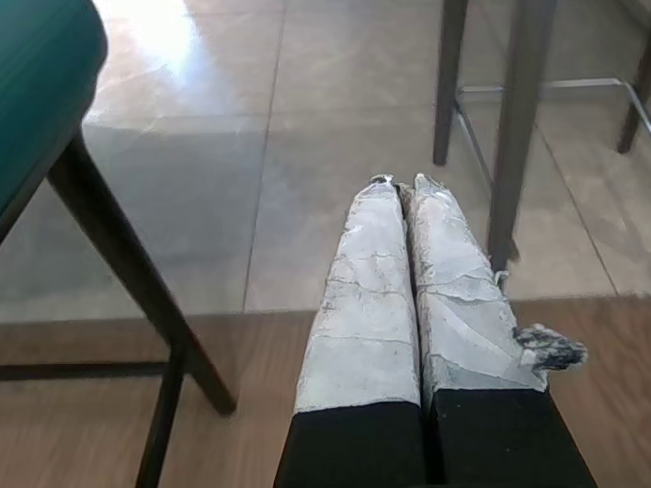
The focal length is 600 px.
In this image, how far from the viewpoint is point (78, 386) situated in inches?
36.42

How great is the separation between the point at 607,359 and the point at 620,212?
353 millimetres

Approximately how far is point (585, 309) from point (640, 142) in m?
0.527

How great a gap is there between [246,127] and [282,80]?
0.230 metres

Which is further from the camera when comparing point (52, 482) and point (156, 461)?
point (52, 482)

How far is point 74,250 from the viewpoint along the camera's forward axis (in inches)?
44.91

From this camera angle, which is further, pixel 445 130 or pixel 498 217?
pixel 445 130

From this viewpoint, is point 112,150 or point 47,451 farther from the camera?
point 112,150

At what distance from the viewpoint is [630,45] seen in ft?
5.238

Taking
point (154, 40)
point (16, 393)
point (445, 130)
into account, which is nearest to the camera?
point (16, 393)

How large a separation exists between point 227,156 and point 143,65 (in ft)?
1.777

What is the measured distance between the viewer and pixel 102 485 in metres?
0.811

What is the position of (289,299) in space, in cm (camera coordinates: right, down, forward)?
(-6.2, 9.3, 102.0)

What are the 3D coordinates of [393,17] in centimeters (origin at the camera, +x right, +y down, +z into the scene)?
(20.7, -69.9, 181.1)

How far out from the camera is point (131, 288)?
0.621 meters

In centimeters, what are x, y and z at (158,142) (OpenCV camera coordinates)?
(-38.4, -23.4, 138.2)

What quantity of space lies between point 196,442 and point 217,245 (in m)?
0.392

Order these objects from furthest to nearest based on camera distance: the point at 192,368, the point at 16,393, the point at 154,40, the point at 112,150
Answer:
the point at 154,40 → the point at 112,150 → the point at 16,393 → the point at 192,368

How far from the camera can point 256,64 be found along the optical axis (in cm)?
163.5

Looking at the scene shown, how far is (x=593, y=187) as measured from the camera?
46.38 inches

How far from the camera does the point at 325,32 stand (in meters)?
1.754

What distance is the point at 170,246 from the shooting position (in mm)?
1128

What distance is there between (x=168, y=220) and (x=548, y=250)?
723 mm
